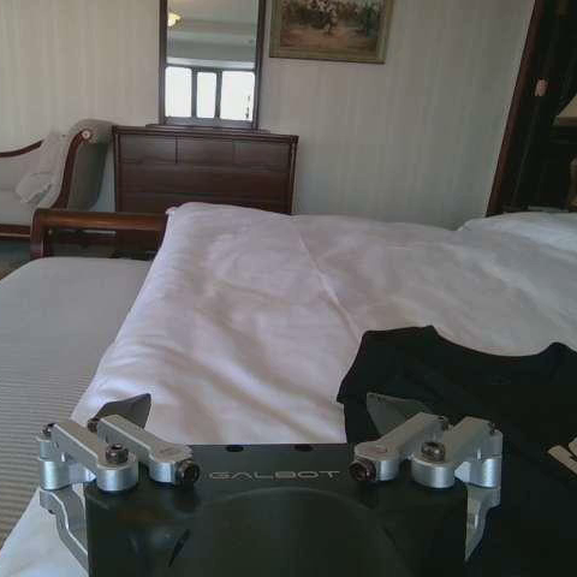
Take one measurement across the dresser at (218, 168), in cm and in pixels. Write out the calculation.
Real size ≈ 110.6 cm
Endpoints: (114, 168), (293, 168)
Apparent size = 293 − 114 = 179 px
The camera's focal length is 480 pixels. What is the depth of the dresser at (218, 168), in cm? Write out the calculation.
Depth = focal length × real size / apparent size = 480 × 110.6 / 179 = 296.6 cm
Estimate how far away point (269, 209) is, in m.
3.034
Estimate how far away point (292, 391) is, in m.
0.474
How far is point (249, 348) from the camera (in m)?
0.568
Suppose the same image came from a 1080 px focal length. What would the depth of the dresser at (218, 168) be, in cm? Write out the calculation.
Depth = focal length × real size / apparent size = 1080 × 110.6 / 179 = 667.3 cm
